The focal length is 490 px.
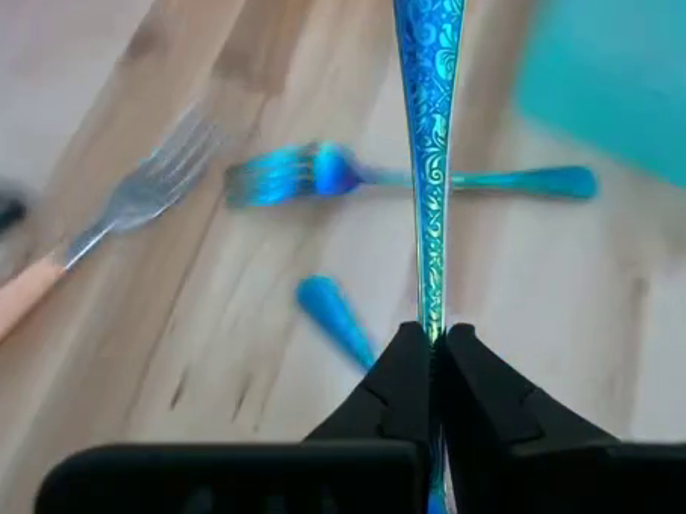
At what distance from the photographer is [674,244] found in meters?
0.269

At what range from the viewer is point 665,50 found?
31.1 centimetres

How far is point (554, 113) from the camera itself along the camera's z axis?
26.8cm

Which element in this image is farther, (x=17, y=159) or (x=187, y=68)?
(x=187, y=68)

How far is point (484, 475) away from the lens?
65 millimetres

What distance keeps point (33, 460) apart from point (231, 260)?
4.41 inches

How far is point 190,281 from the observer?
23.2 centimetres

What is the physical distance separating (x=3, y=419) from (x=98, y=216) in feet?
0.304

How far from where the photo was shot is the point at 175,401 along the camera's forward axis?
21.6 cm

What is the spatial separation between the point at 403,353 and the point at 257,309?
0.503ft

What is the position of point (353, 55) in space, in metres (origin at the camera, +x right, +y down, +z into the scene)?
(0.007, -0.115, 0.279)

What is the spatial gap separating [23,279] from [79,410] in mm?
63

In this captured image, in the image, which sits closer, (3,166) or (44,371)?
(44,371)

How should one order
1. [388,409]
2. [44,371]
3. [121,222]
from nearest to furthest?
[388,409]
[44,371]
[121,222]

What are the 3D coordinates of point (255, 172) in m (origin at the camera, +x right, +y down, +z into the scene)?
(-0.043, -0.042, 0.251)

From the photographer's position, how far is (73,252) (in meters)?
0.230

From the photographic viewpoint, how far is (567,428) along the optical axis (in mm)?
59
